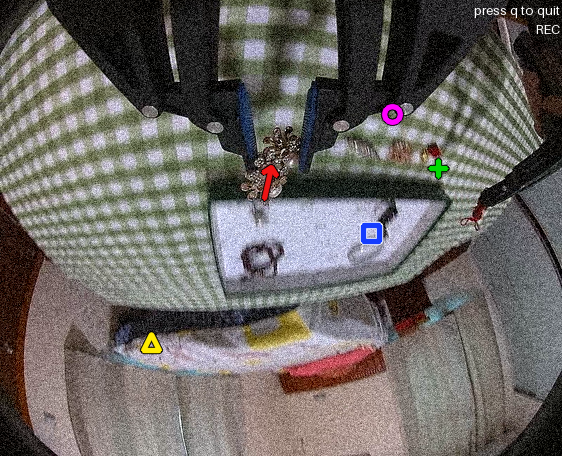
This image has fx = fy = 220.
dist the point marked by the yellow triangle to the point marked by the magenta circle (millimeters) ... 1251
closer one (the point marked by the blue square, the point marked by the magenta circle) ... point marked by the magenta circle
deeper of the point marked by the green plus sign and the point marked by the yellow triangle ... point marked by the yellow triangle
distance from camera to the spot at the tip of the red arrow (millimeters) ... 124
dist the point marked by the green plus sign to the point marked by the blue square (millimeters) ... 149
